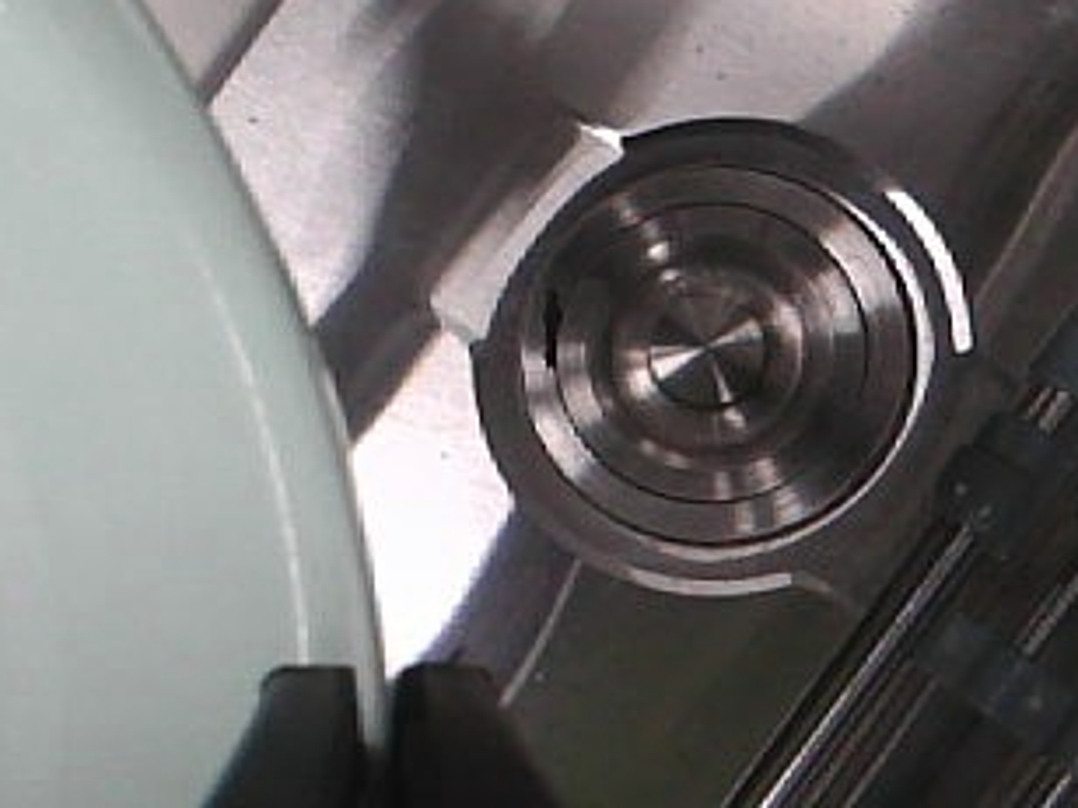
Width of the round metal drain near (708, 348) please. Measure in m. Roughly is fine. The round metal drain near (708, 348): about 0.12m.
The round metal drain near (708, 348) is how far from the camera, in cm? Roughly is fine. 45cm.
